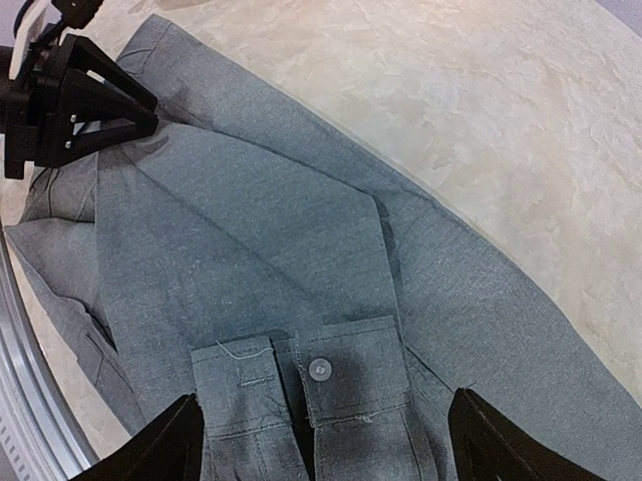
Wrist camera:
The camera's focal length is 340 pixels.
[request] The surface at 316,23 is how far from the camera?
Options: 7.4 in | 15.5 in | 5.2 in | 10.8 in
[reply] 10.8 in
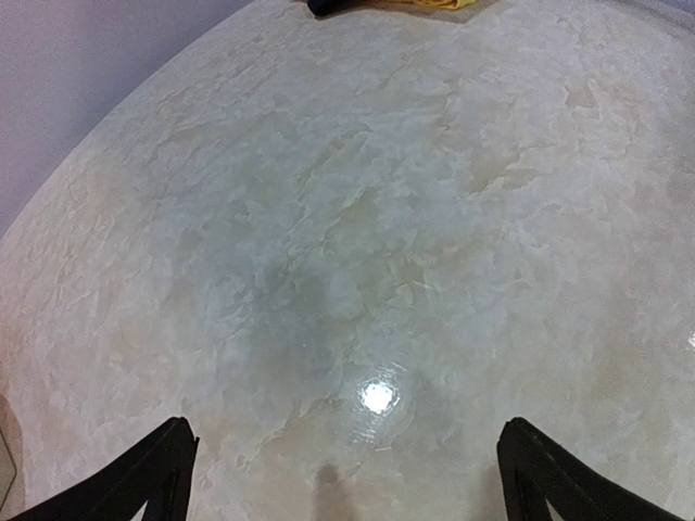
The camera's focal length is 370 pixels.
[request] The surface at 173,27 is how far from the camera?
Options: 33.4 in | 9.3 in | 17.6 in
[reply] 17.6 in
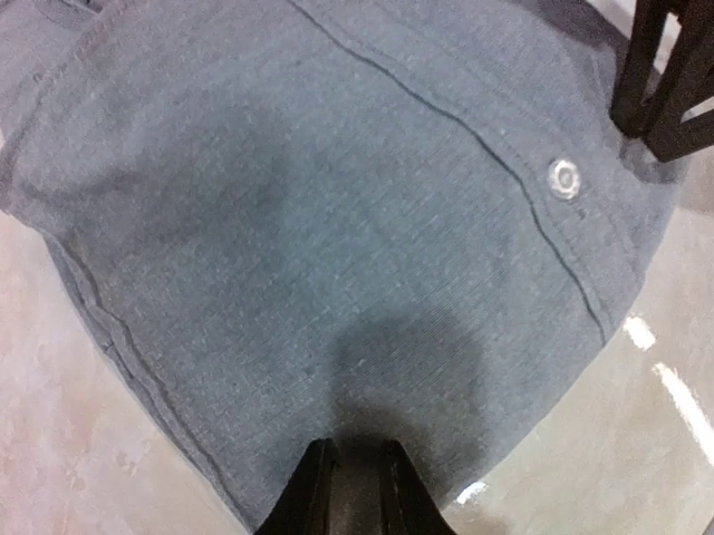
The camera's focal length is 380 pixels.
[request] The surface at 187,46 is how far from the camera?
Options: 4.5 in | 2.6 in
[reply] 4.5 in
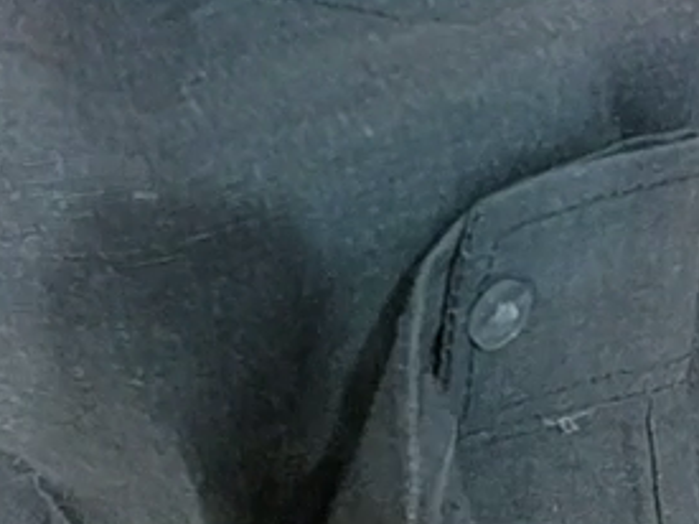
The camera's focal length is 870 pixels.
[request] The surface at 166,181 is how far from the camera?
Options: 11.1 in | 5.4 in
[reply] 5.4 in
